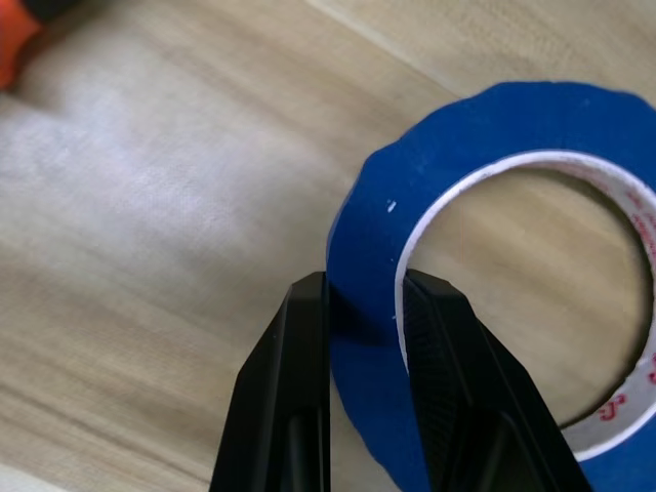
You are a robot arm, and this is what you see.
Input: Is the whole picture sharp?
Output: No, it looks somewhat soft, and the orange and black object in the corner is blurry.
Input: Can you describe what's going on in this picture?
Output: Two black gripper fingers are positioned around one side of a roll of blue tape, with one finger inside the ring and the other outside. The roll is over a light brown surface with a streaky grain. Part of an orange and black object shows in the top left corner.
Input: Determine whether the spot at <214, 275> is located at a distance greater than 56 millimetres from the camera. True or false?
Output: true
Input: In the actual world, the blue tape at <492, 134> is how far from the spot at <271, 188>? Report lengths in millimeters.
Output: 58
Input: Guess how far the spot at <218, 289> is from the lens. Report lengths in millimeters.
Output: 106
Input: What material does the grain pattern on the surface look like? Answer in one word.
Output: Wood
